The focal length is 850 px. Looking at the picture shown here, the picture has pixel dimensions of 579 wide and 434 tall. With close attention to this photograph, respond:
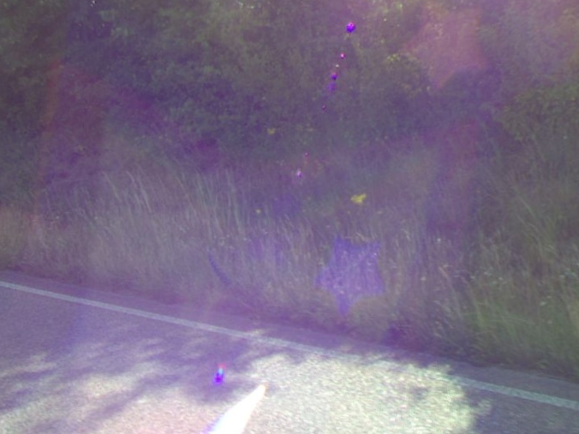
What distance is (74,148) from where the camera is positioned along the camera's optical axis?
16296mm

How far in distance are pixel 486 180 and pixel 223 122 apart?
499 centimetres

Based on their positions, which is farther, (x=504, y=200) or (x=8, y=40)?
(x=8, y=40)

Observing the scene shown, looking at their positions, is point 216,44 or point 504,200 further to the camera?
point 216,44

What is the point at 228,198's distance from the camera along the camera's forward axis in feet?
40.5

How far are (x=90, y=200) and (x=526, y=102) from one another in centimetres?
748

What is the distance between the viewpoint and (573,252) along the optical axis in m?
8.50

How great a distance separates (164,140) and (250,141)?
73.5 inches

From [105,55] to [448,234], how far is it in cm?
928

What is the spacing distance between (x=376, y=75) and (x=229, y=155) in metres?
2.57

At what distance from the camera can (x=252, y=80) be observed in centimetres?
1250

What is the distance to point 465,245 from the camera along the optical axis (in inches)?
366

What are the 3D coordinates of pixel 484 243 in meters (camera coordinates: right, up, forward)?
(2.08, -0.27, 9.17)

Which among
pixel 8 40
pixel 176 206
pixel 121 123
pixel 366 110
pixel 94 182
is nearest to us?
pixel 366 110

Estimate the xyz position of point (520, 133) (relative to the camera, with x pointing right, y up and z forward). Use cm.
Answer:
(275, 97, 1010)

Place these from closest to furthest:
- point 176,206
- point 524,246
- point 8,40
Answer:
point 524,246 → point 176,206 → point 8,40

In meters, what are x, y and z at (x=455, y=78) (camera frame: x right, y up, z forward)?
(2.05, 1.67, 10.44)

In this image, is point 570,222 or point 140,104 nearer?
point 570,222

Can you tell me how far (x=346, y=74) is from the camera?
1347cm

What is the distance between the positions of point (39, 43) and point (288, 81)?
7517mm

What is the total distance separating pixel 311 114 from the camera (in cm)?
1271

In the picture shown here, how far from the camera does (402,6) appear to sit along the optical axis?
551 inches

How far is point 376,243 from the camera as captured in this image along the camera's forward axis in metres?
9.91
